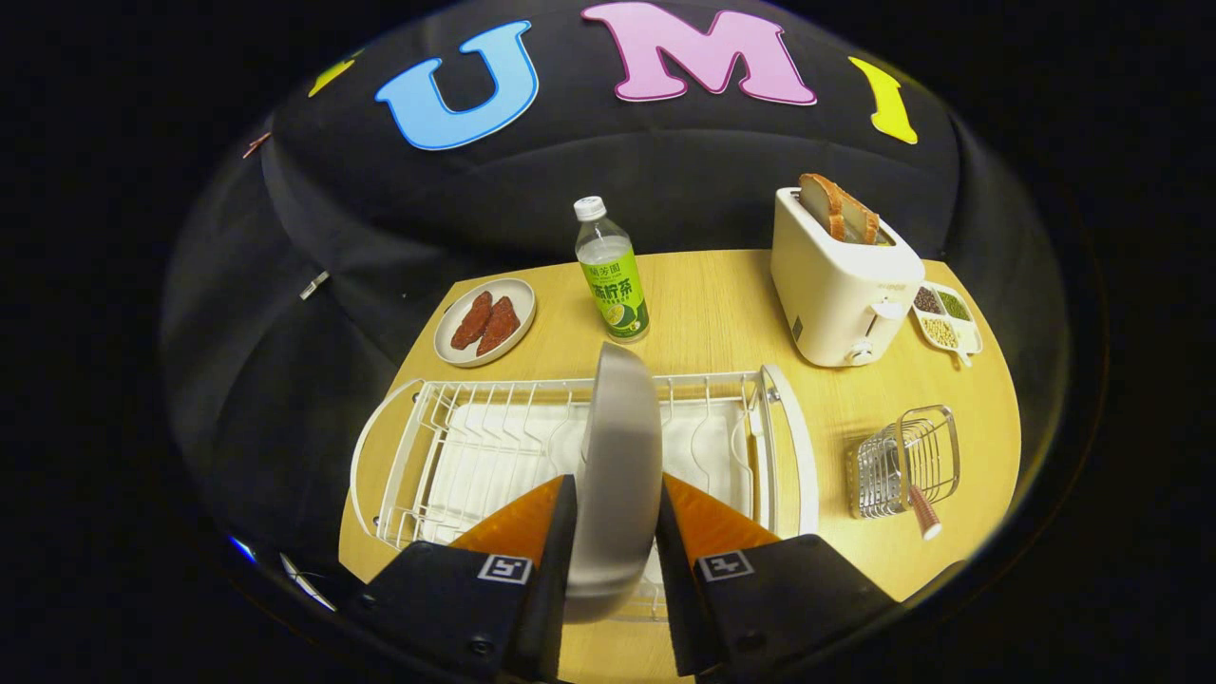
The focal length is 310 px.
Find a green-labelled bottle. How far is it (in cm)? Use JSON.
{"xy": [613, 275], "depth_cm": 30.7}
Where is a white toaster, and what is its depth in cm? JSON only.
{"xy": [840, 285], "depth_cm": 21.6}
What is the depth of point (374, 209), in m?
0.456
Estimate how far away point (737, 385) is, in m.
0.317
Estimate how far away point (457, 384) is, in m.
0.316
